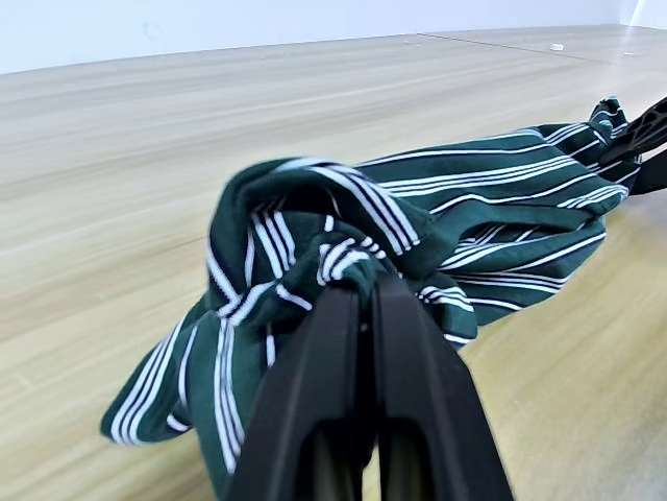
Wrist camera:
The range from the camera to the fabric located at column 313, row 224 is 3.8 inches.
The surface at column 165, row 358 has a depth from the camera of 4.7 inches.
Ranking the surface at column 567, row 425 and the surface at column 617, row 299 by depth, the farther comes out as the surface at column 617, row 299.
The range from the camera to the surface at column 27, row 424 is 5.2 inches.
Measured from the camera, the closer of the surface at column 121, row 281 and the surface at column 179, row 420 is the surface at column 179, row 420.
